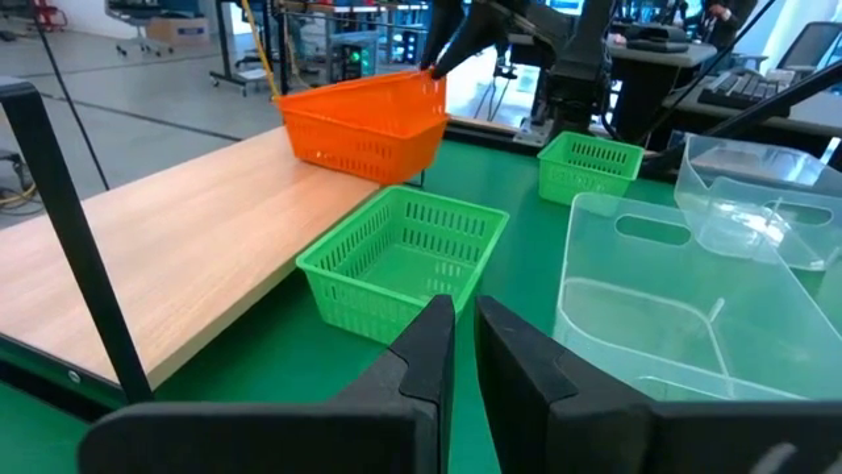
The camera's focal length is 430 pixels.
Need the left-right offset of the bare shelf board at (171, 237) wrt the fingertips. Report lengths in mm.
186 mm left or so.

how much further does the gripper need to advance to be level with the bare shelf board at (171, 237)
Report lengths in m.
About 0.179 m along the axis.

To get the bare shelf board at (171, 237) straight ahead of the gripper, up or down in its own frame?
Shift down.

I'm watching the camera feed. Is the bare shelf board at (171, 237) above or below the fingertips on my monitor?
The bare shelf board at (171, 237) appears above the fingertips in the 2D image.

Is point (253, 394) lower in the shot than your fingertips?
Yes.

